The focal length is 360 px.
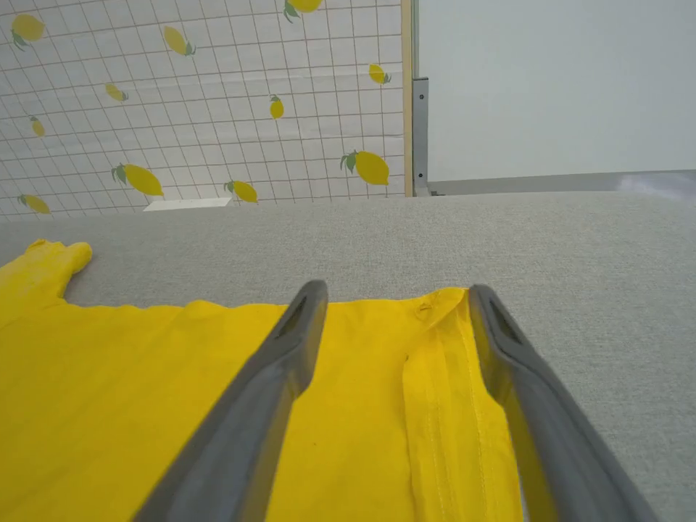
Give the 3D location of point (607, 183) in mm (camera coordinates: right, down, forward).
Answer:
(806, -242, 1030)

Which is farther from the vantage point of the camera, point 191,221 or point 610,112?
point 610,112

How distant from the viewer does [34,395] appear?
21.7 centimetres

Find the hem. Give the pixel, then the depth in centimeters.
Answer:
(441,405), 17.7 centimeters

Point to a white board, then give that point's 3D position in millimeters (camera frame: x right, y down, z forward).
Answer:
[609, 79], at (675, -472, 850)

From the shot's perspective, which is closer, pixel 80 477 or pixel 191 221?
pixel 80 477

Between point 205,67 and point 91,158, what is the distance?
396 mm

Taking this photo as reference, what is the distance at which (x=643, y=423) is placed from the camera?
6.66 inches

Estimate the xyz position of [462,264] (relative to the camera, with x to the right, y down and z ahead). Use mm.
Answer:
(92, 3, 279)

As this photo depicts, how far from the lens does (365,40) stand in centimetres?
72.1

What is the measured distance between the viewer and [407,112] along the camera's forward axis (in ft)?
2.614

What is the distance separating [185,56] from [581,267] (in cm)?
84.1

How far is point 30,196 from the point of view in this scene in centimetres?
101.3

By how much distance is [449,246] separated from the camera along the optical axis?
30.3 cm

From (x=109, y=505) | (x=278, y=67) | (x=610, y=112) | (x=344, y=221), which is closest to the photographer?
(x=109, y=505)

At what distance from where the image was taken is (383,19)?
0.696 meters

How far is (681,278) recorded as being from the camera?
9.93 inches

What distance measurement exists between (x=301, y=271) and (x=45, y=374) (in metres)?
0.171

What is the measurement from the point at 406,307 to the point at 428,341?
0.033 metres
